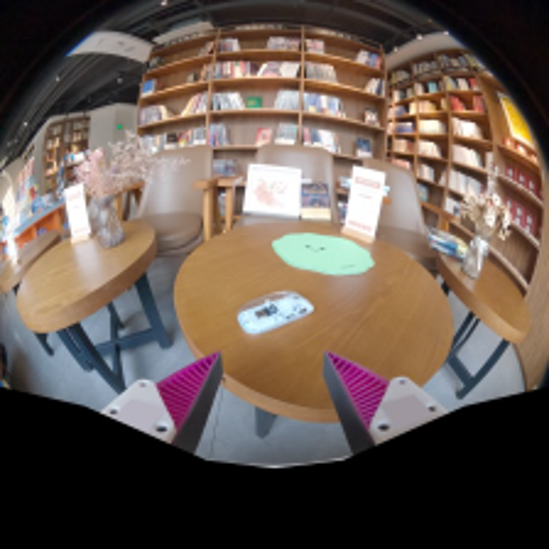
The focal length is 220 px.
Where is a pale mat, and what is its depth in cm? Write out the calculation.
Location: (324, 256)
Endpoints: (274, 249), (370, 259)
Size in pixels = √((370 - 274)² + (259 - 249)²) = 97 px
Actual size ≈ 23.9 cm
Distance = focal length × actual size / size in pixels = 220 × 23.9 / 97 = 54.2 cm
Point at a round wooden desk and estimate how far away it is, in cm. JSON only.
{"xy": [368, 307], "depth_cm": 34.2}
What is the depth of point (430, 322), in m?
0.308
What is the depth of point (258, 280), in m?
0.395
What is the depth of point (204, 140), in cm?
174.1
